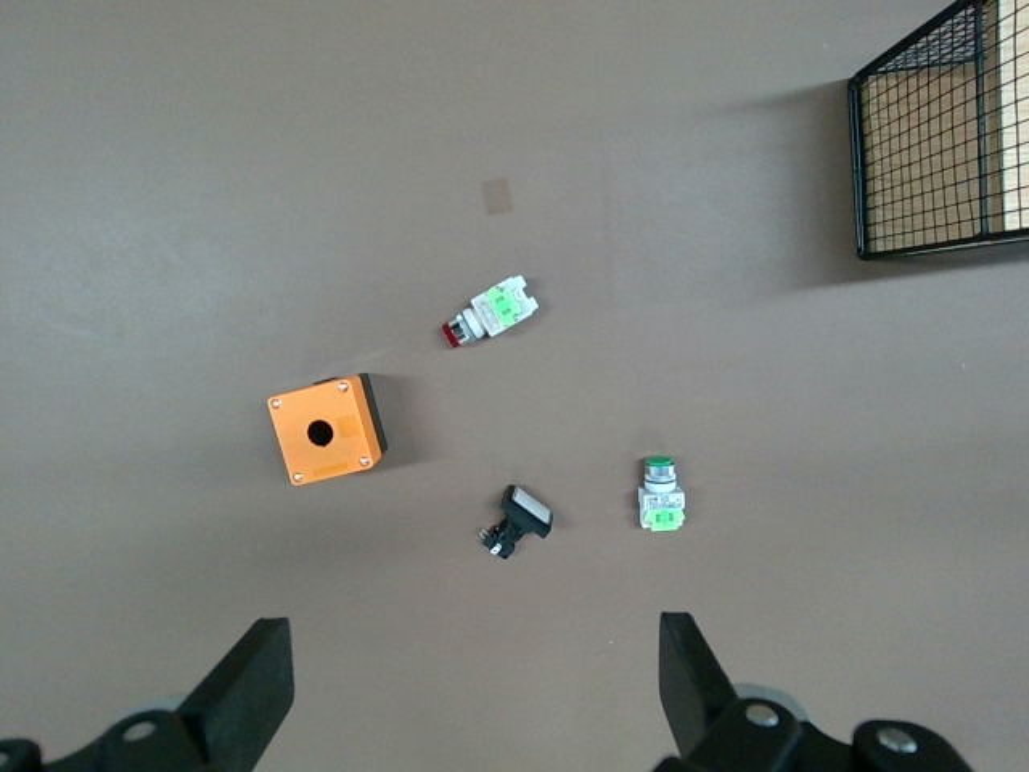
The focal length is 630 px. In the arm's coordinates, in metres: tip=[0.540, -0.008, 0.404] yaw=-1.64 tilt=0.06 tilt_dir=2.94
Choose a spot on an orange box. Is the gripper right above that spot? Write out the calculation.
Orange box: pixel (327, 422)
Spot straight below the gripper: (511, 396)
Gap right in the image ≈ -0.151 m
Gap up in the image ≈ -0.009 m
Image right, in the arm's axes = (cos(yaw), sin(yaw)) = (cos(-1.64), sin(-1.64)) = (-0.069, -0.998)
Image up, in the arm's axes = (-sin(yaw), cos(yaw)) = (0.998, -0.069)
Move = gap right · image right + gap up · image up = -0.151 · (-0.069, -0.998) + (-0.009) · (0.998, -0.069) = (0.001, 0.151) m
Goal = tip + move = (0.540, -0.008) + (0.001, 0.151) = (0.541, 0.143) m
Length of the move = √(0.001² + 0.151²) = 0.151 m
Lined up (within 0.02 m)? 0.151 ≥ 0.02, so no
